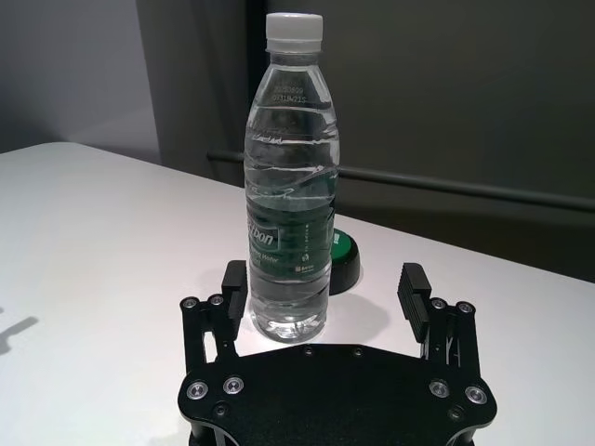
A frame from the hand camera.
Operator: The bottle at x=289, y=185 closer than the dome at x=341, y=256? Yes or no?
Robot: yes
